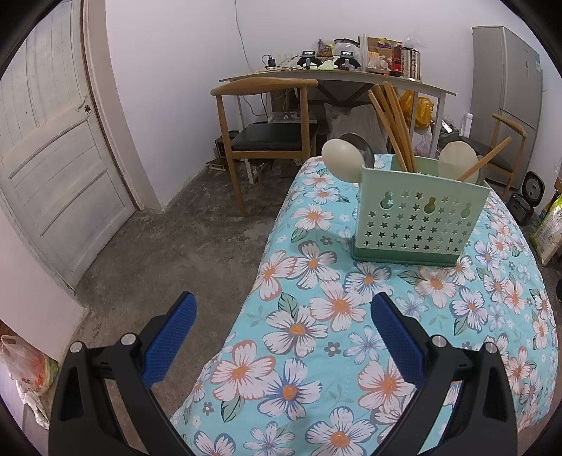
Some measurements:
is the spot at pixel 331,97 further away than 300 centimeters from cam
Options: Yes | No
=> No
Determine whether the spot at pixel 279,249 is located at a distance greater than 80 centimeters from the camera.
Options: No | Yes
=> No
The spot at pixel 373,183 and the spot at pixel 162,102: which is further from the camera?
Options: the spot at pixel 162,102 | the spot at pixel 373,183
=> the spot at pixel 162,102
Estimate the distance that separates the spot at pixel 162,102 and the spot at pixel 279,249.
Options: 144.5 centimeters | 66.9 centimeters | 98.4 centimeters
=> 144.5 centimeters
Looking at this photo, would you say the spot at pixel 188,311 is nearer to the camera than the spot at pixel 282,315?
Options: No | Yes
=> Yes
